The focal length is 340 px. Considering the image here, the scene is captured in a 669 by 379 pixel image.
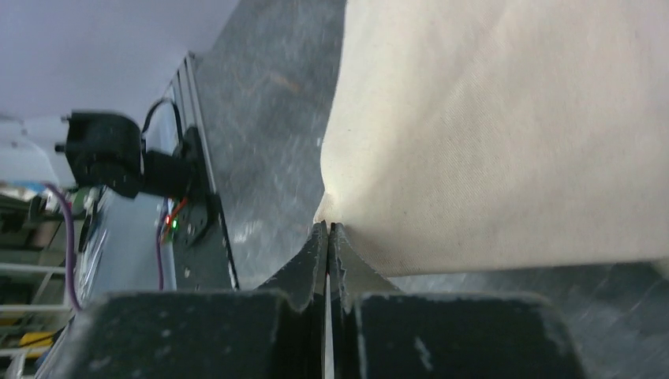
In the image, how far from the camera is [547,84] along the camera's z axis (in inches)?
5.60

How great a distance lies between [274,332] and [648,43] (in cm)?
17.6

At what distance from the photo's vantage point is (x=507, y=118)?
0.146 metres

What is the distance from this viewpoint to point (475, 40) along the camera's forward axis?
6.21 inches

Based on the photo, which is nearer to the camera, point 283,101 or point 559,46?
point 559,46

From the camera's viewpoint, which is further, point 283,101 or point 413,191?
point 283,101

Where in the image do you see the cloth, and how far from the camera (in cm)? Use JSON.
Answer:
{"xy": [489, 134], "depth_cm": 14.7}

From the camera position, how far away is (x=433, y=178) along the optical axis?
149 mm

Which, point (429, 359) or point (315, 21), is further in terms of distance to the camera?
point (315, 21)

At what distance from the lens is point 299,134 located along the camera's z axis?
34.2 cm

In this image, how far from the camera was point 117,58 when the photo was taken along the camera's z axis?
0.623 m

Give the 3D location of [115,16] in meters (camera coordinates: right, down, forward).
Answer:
(-0.369, -0.297, 0.575)

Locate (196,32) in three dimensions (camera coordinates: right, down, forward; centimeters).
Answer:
(-25.6, -29.8, 63.9)

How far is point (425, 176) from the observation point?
5.90 inches

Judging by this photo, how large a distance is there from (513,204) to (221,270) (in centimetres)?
32.0

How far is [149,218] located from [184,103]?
8.23 inches

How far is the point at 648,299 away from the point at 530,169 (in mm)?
76

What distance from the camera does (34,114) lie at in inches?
25.21
